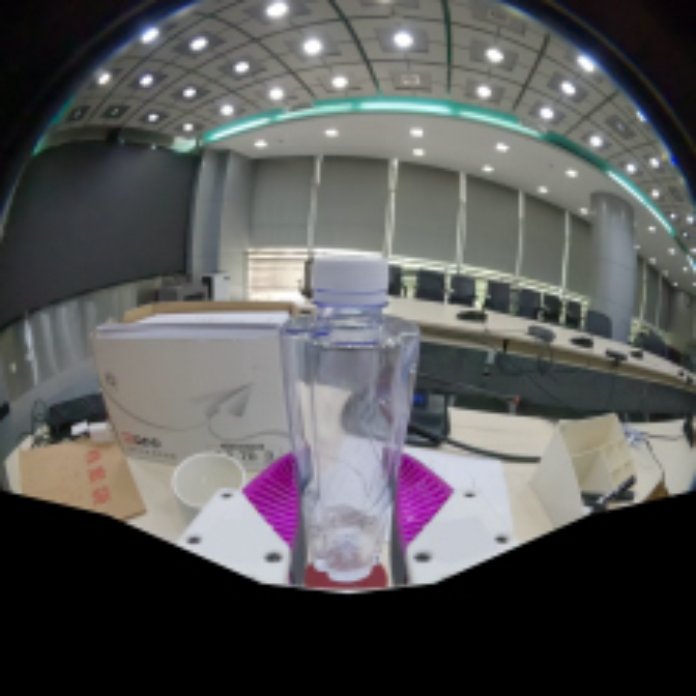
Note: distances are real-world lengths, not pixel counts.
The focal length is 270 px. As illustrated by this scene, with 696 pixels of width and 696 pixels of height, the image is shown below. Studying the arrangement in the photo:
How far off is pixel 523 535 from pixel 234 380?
444 mm

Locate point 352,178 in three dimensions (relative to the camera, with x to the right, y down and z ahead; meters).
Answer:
(0.055, -3.115, 4.349)

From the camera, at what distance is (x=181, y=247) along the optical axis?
3548mm

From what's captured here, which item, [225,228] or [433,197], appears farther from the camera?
[433,197]

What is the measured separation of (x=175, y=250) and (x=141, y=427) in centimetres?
429.0

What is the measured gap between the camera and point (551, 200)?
374.5 cm

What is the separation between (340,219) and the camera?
460.0cm

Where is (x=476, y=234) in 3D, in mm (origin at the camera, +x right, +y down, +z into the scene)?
(2428, -2136, 4457)

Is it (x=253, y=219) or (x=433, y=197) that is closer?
(x=433, y=197)

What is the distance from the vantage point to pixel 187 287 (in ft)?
10.663

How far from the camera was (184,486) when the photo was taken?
0.725 feet

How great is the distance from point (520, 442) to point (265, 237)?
526.0 cm

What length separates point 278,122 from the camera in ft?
8.935

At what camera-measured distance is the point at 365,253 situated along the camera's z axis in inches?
187.14

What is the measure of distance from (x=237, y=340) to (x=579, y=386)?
2.115 metres

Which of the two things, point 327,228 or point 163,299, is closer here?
point 163,299

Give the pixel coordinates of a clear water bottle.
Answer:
(346, 421)

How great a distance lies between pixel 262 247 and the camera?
4.818 meters

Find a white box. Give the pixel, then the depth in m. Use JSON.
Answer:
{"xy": [194, 368], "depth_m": 0.285}

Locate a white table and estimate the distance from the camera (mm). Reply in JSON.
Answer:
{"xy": [498, 498], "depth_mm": 319}
